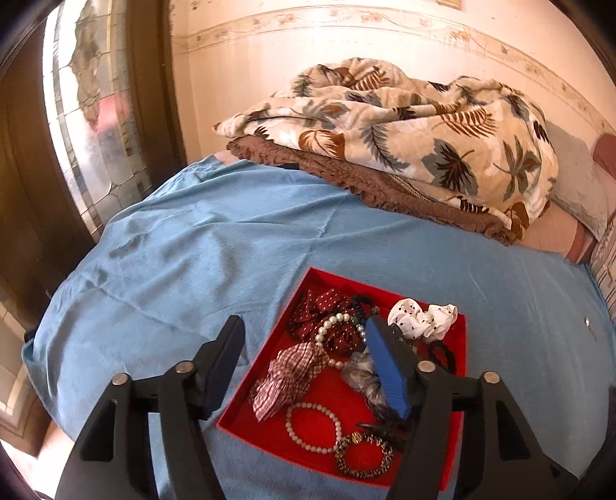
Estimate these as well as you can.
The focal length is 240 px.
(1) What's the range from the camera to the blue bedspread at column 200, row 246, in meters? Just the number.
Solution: 0.389
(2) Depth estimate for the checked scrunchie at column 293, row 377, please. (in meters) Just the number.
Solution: 0.190
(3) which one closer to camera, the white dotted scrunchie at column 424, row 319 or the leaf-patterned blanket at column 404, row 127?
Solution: white dotted scrunchie
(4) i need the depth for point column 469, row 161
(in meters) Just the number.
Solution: 0.379
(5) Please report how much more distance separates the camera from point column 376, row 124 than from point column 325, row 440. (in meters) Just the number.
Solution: 0.269
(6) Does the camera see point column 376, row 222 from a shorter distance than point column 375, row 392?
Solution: No
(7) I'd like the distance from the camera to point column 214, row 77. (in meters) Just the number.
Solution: 0.745
